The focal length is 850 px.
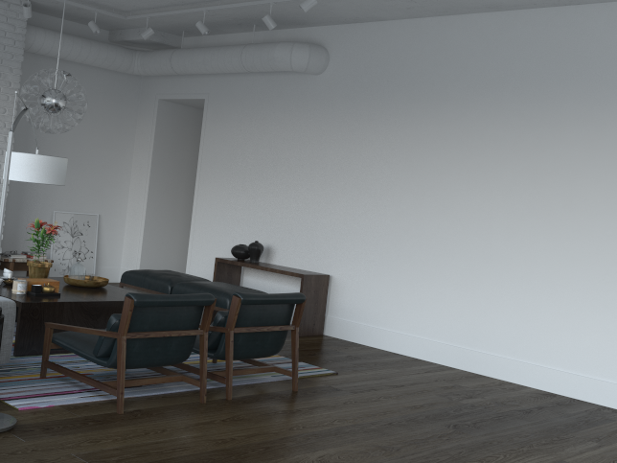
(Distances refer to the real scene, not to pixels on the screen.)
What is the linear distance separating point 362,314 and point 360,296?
7.1 inches

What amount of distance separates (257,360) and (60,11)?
219 inches

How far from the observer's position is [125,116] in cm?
1108

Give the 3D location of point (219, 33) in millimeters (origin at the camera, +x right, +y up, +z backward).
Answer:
(-1060, 2373, -10068)

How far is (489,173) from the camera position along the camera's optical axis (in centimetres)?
752

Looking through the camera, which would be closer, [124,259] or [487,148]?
[487,148]

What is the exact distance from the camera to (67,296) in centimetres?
667

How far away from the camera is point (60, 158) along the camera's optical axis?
239 inches

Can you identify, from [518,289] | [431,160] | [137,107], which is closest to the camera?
[518,289]

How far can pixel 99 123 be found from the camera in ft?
35.5

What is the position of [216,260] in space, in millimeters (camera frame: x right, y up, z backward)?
(-1012, -312, -9354)

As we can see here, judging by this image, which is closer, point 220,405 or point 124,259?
point 220,405

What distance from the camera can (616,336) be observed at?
21.9 feet

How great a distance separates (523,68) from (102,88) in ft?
18.7

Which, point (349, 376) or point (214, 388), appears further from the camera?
point (349, 376)

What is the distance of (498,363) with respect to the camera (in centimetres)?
736

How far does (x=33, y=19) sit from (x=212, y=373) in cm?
607

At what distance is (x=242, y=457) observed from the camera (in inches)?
175

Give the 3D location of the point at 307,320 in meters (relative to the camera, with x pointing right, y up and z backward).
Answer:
(-0.01, -0.88, -8.52)

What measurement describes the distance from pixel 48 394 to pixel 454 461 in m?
2.45

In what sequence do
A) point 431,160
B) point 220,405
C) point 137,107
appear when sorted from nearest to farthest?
point 220,405, point 431,160, point 137,107

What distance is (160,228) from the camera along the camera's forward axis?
11.2 meters

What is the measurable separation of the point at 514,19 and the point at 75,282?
4447mm
